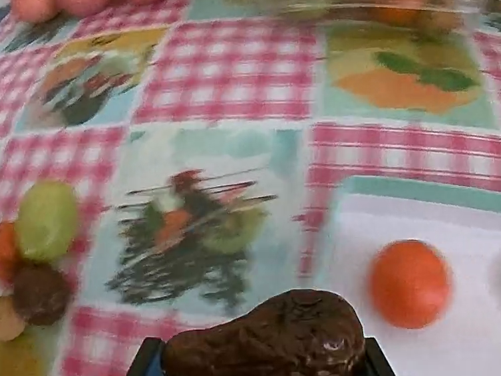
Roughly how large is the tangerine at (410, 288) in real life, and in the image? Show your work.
True size ≈ 3.8 cm
Edges: (410, 239), (410, 328)
Apparent size = 328 - 239 = 89 px
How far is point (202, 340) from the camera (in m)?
0.101
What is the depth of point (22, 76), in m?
0.320
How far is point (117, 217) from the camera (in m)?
0.235
